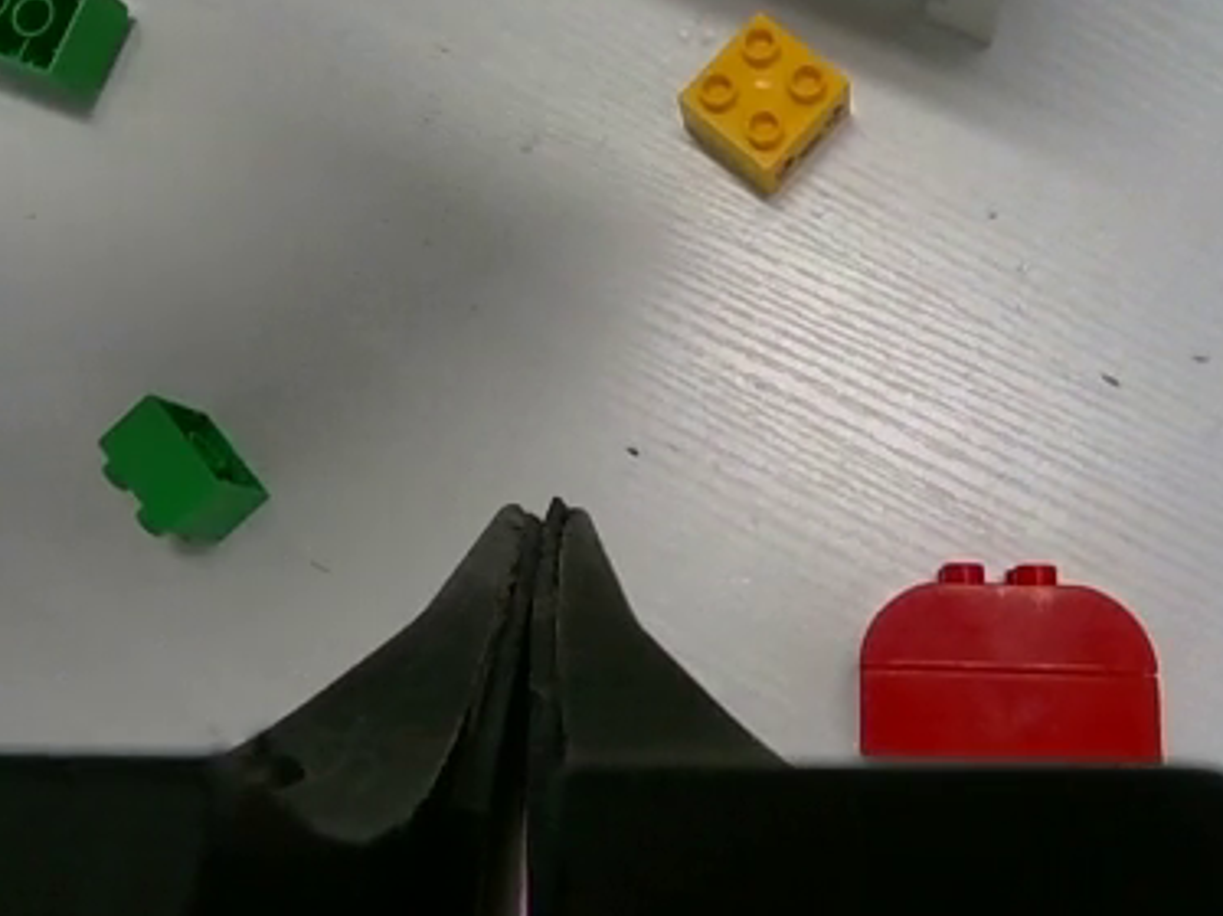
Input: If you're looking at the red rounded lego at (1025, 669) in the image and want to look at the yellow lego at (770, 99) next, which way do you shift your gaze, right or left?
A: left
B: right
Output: A
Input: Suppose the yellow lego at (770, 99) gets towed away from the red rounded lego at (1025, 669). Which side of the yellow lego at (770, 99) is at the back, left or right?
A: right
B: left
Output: A
